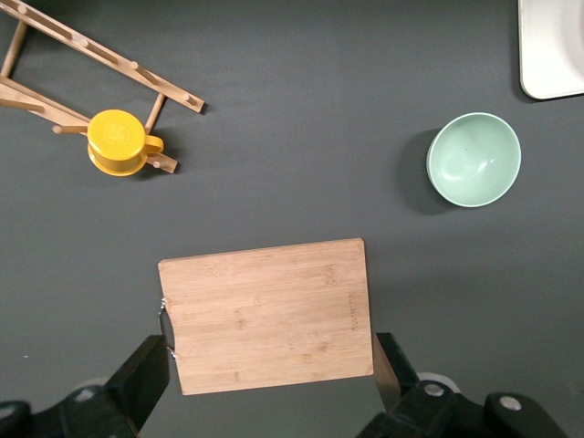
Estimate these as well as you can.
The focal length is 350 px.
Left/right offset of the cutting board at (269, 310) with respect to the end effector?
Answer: left: 0.032 meters
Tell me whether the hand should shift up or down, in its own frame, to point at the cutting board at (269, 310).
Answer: down
